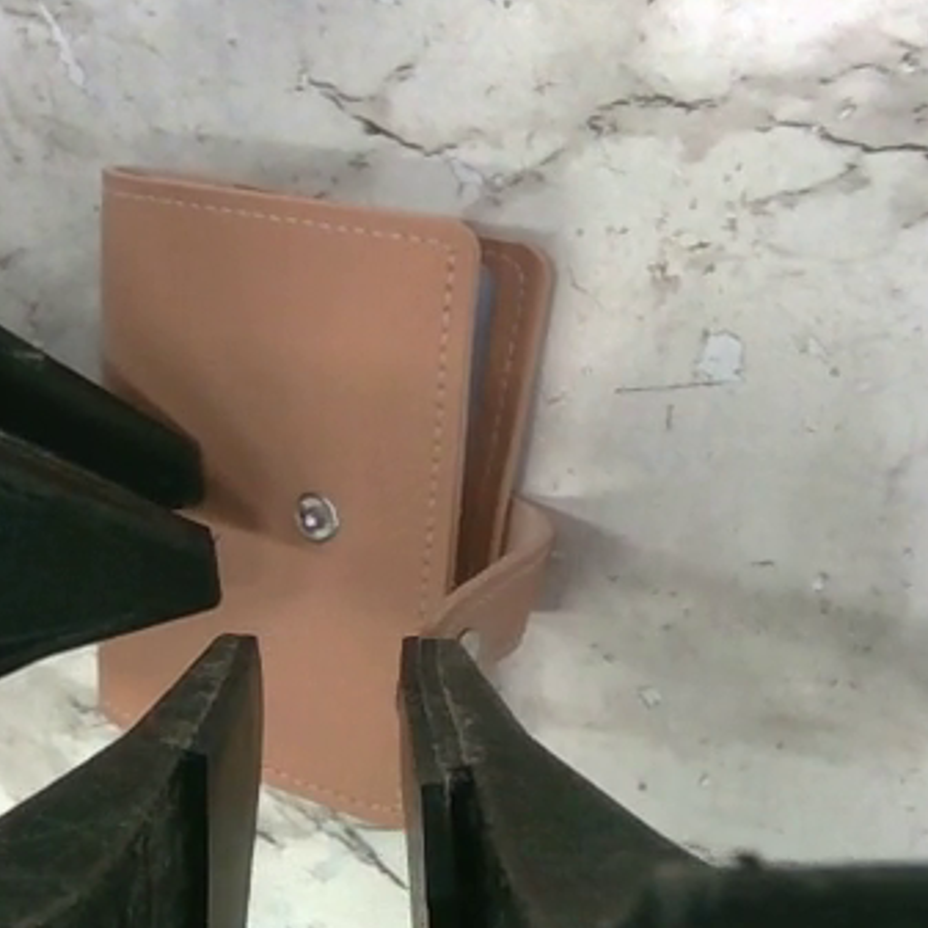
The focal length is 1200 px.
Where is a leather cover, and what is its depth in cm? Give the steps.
Pixel: (296, 304)
Endpoints: (324, 802), (328, 204)
Apparent size = sqrt((328 - 324)^2 + (802 - 204)^2) = 598 px
True size ≈ 10.2 cm
Distance = focal length * true size / apparent size = 1200 * 10.2 / 598 = 20.5 cm
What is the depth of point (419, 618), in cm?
19.2
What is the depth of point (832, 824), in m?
0.192
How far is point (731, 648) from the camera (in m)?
0.191
